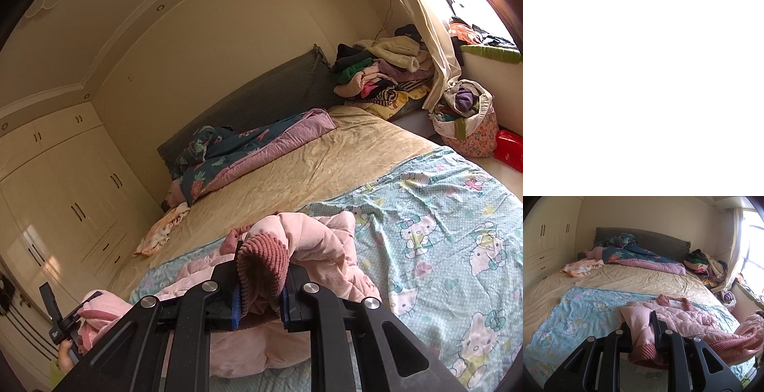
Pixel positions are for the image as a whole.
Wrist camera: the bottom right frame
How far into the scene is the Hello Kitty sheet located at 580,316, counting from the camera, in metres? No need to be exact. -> about 0.35 m
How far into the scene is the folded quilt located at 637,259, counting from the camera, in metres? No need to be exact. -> about 1.15 m
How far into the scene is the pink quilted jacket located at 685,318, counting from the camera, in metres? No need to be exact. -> about 0.36 m
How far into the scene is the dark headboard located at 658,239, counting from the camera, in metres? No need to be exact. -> about 1.73 m
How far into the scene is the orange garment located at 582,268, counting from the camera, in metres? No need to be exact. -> about 0.77 m
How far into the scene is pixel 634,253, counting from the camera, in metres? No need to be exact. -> about 1.25 m
